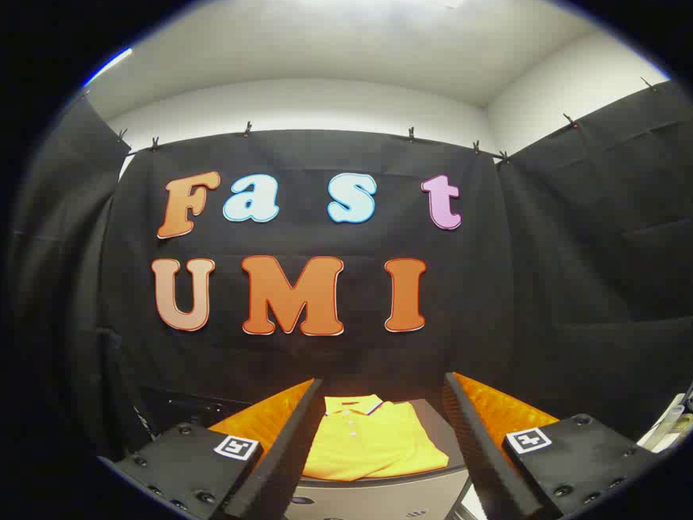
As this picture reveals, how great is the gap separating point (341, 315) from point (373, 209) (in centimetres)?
55.2

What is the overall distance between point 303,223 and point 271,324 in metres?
0.491

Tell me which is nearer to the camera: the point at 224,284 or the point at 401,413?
the point at 401,413

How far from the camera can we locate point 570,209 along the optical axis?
2.754 ft

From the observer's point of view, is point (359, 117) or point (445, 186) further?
point (359, 117)

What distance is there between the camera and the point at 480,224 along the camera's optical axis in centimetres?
118.2

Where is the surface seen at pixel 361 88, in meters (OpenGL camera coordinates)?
(0.076, 2.213, -2.284)

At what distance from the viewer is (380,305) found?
100.6 cm

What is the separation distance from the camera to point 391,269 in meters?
1.054

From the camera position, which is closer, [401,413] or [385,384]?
[401,413]

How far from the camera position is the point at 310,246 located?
105.0cm

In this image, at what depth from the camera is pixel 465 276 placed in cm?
108.6

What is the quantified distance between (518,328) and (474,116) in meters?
2.906

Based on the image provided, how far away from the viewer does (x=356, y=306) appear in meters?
0.995

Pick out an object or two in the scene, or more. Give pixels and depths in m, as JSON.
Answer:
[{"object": "shirt", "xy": [374, 447], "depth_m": 0.353}]

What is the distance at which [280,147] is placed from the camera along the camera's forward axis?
4.003ft

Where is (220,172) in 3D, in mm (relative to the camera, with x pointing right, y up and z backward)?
(-650, 511, -1143)

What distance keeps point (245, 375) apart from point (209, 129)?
213.5cm
